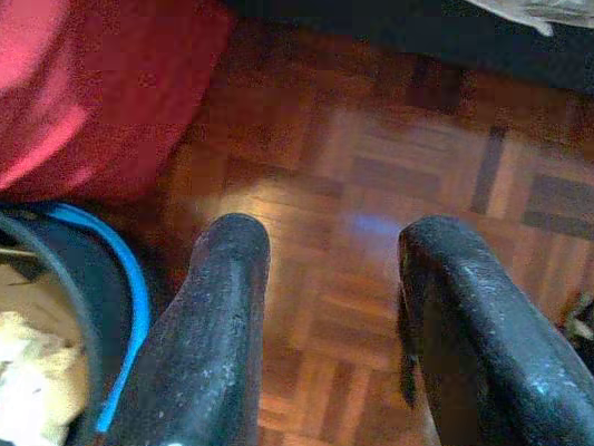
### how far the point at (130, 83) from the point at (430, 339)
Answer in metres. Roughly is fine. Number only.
0.47

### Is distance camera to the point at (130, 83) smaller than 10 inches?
no

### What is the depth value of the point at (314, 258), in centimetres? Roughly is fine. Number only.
66

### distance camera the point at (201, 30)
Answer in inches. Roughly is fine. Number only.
22

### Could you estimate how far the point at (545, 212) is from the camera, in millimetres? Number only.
639

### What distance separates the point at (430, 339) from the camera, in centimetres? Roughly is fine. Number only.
8

